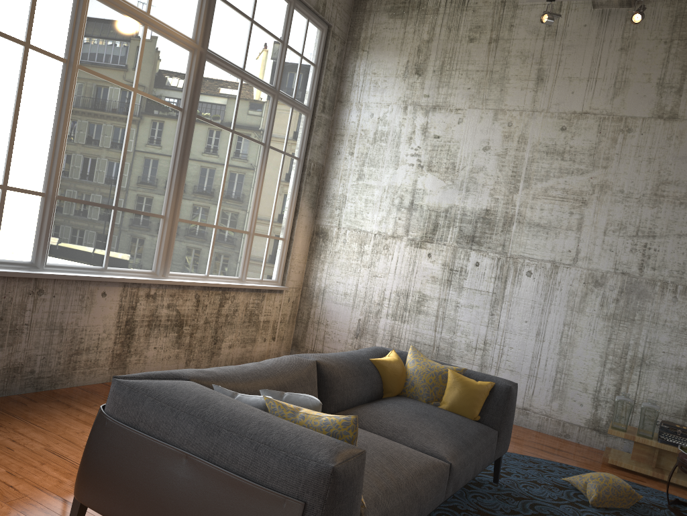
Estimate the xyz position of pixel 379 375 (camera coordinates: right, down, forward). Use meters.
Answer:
(0.27, 0.72, 4.39)

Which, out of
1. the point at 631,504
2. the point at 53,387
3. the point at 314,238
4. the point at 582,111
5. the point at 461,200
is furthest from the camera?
the point at 314,238

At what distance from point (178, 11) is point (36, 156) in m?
1.96

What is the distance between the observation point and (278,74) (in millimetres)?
6873

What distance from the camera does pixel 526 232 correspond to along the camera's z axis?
6724 mm

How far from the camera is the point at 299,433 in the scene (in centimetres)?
232

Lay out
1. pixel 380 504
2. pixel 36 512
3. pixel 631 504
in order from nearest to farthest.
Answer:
pixel 380 504 < pixel 36 512 < pixel 631 504

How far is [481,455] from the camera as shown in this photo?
391 centimetres

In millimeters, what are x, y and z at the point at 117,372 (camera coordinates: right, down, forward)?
(-2088, 881, 5500)

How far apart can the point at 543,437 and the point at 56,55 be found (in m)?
5.77

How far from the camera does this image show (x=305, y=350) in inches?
315

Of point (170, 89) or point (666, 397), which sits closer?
point (170, 89)

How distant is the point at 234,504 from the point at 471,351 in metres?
5.09

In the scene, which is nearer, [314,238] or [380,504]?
[380,504]

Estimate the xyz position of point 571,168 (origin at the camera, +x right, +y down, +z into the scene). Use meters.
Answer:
(2.50, -1.19, 6.53)

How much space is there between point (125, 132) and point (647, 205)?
204 inches

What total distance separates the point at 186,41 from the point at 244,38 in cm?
90

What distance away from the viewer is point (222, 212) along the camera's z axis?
6478 millimetres

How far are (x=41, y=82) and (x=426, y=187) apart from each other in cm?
436

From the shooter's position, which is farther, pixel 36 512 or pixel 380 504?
pixel 36 512

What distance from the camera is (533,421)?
21.6 feet

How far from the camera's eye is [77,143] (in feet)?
15.7

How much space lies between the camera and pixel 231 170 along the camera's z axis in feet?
21.3
